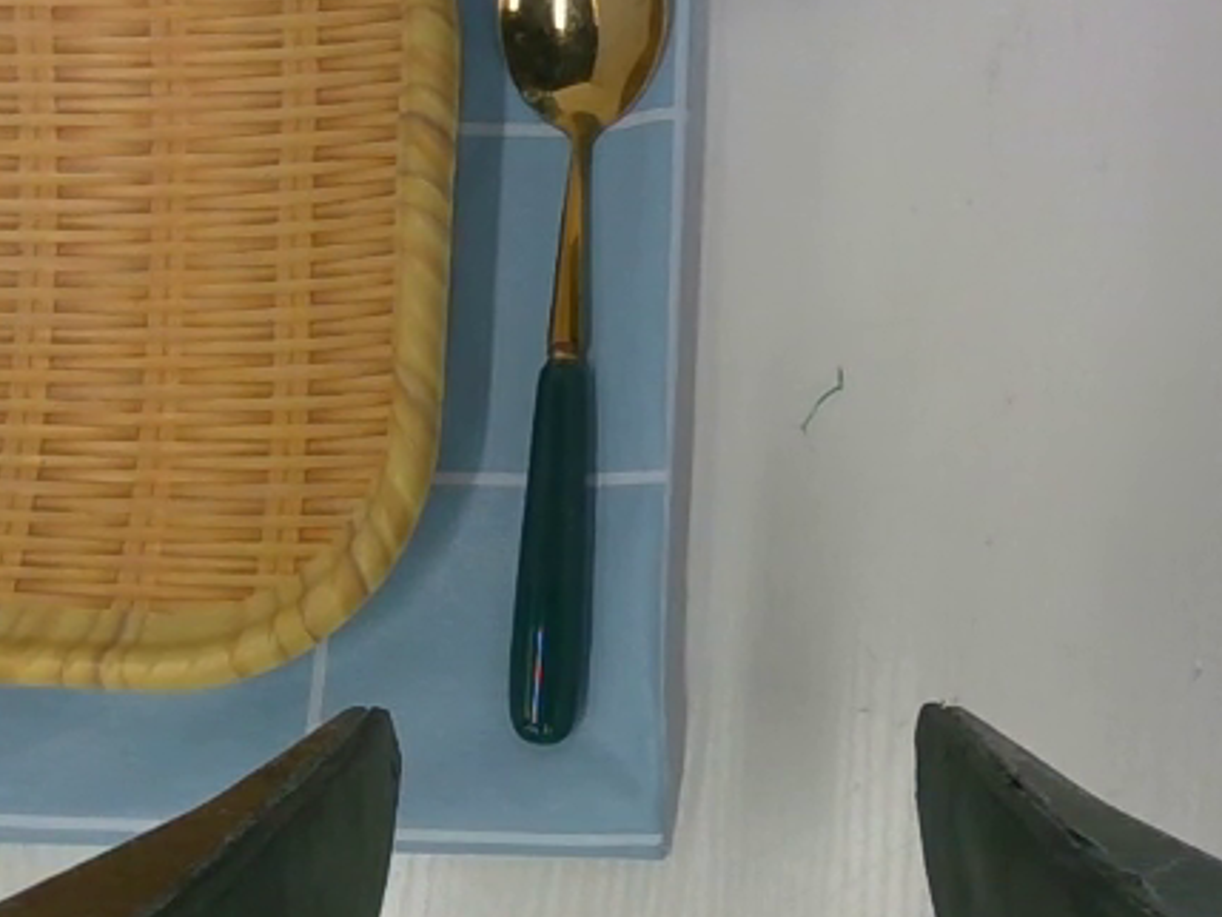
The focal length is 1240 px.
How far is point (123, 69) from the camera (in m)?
0.280
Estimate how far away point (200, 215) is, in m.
0.279
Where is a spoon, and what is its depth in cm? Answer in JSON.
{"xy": [582, 15], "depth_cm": 26.4}
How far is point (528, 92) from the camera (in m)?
0.277
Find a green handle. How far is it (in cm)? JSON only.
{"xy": [556, 522], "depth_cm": 27.3}
